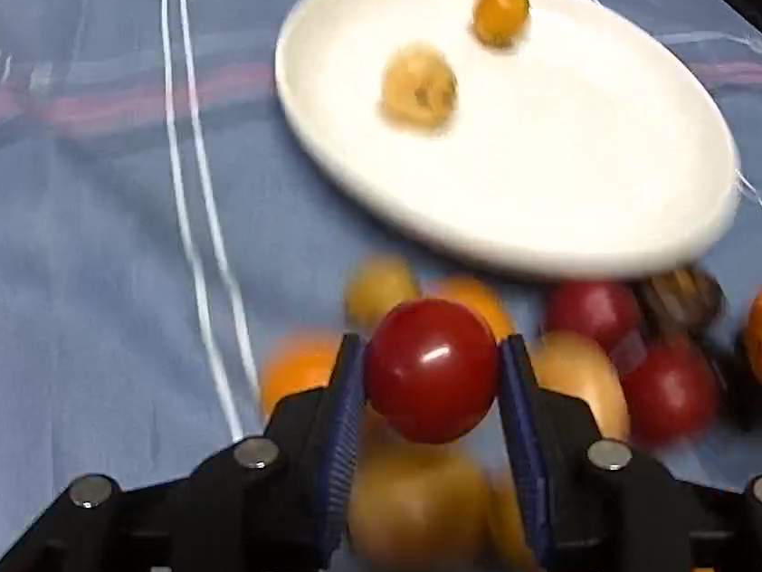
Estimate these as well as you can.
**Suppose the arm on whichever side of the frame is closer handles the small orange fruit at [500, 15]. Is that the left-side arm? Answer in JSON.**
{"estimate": "no"}

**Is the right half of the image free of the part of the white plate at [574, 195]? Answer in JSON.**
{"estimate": "no"}

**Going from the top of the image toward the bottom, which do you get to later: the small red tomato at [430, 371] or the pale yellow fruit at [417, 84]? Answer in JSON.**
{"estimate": "the small red tomato"}

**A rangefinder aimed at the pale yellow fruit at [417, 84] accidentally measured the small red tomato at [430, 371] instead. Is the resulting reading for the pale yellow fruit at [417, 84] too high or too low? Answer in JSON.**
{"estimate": "too low"}

